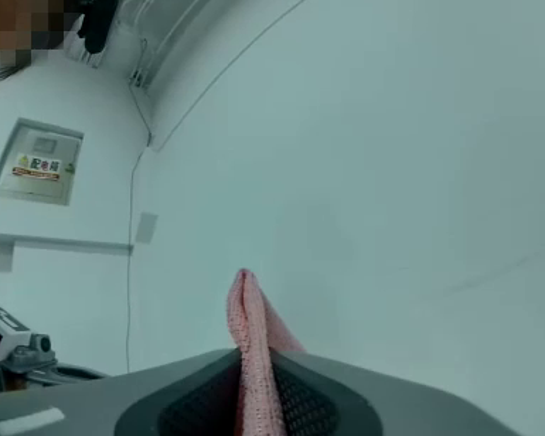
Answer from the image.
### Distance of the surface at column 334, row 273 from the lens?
486 mm

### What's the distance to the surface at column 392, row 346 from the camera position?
368 mm

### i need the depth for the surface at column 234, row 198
761 mm

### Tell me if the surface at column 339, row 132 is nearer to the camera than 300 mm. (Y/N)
N

